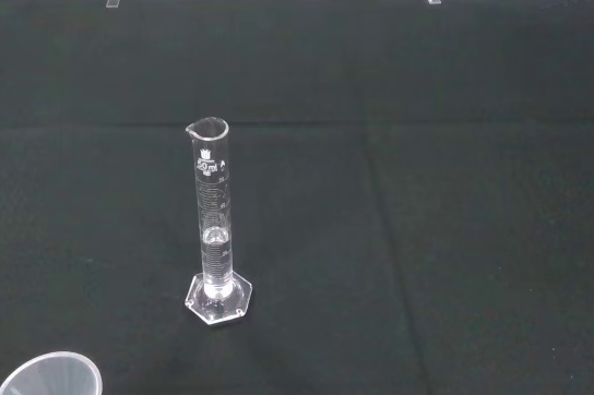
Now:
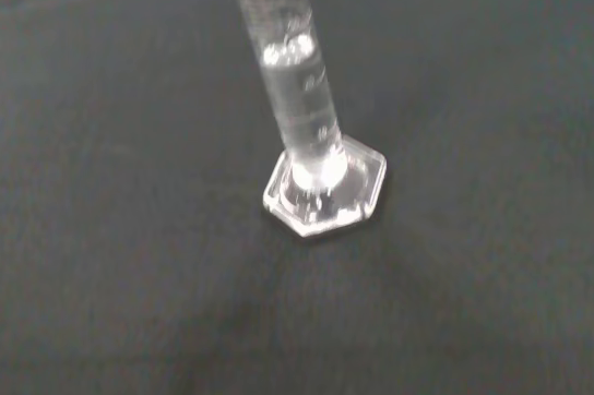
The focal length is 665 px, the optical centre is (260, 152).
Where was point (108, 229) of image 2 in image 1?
[89, 313]
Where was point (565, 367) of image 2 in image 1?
out of view
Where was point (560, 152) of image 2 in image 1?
[336, 287]
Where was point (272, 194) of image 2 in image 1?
[190, 299]
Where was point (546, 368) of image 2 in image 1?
out of view
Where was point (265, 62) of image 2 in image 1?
[205, 240]
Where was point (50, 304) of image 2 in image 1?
hidden
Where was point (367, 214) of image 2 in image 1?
[242, 315]
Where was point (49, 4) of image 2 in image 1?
[14, 133]
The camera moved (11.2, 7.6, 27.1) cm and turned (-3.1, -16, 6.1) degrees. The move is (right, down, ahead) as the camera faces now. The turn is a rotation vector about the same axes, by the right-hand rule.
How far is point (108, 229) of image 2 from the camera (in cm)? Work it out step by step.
In image 1: (89, 313)
Lens distortion: small
With the camera's turn undone = (89, 313) rotated by (3.1, 16, -6.1) degrees = (294, 278)
Parallax in x = 294 − 108 = 186 px
Pixels from centre = 294 − 260 = 34 px
Depth = (focal length × move right − pixels from centre × move ahead) / parallax = (665 × 11.2 − 34 × 27.1) / 186 = (7448 − 921.4) / 186 = 6526.6 / 186 = 35.1 cm
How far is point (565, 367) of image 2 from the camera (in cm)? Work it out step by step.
In image 1: out of view, so can't triangulate
Depth ≈ 24.0 cm
